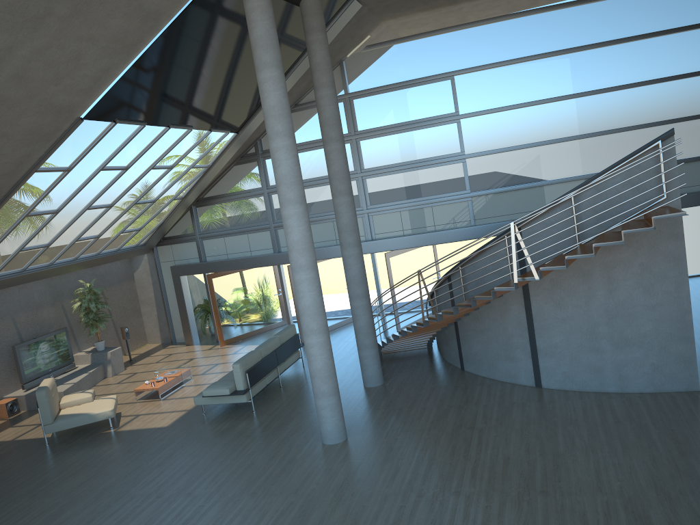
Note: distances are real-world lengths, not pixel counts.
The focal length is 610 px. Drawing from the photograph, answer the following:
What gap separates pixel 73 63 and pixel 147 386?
22.9 feet

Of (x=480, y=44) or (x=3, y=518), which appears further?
(x=480, y=44)

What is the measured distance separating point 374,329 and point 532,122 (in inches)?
243

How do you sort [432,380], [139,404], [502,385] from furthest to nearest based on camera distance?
[139,404] > [432,380] > [502,385]

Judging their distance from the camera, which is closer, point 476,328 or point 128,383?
point 476,328

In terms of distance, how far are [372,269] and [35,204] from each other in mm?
17265

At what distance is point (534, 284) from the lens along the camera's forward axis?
9.26 meters

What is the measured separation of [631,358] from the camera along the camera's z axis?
867 cm

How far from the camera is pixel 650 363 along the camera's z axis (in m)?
8.59

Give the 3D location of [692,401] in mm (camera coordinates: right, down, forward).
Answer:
(4598, 1869, 8146)

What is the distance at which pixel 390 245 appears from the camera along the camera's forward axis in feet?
46.7

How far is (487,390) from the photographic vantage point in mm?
9797

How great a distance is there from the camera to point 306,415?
1002cm

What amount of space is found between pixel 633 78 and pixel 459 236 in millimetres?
5011

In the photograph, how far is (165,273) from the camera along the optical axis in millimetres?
17379

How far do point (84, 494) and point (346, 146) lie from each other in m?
9.24

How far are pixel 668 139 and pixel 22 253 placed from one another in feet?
37.5

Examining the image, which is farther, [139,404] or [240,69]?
[139,404]

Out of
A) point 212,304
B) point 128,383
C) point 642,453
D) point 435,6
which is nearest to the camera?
point 642,453

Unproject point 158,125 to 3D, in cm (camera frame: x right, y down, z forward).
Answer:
(-342, -245, 1083)

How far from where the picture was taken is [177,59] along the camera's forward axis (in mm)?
9260

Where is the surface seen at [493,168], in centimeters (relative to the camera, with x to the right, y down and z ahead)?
(326, -213, 1373)

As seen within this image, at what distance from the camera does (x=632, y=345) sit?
864cm
